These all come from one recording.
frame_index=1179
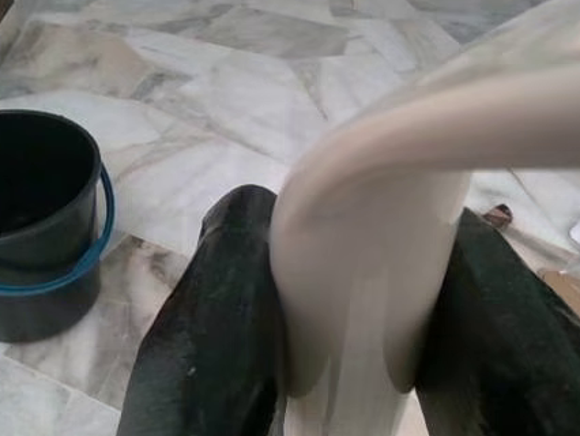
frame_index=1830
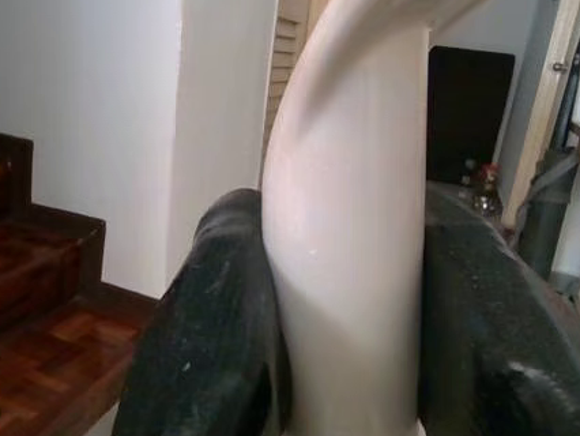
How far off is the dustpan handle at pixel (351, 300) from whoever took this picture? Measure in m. Approx. 0.067 m.
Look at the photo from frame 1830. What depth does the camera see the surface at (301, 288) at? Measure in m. Approx. 0.067 m.
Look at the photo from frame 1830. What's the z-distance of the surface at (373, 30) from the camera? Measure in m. Approx. 0.060 m.
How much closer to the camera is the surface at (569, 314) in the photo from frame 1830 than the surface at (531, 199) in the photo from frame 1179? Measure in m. 1.213 m.
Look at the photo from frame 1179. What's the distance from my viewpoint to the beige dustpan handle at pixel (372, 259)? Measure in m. Approx. 0.061 m.
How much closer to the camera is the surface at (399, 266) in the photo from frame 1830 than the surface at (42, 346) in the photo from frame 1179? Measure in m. 0.794 m.
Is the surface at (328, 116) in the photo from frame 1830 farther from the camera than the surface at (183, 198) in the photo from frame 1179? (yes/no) No.
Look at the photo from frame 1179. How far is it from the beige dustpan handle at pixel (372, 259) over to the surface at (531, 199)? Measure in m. Approx. 1.331 m.
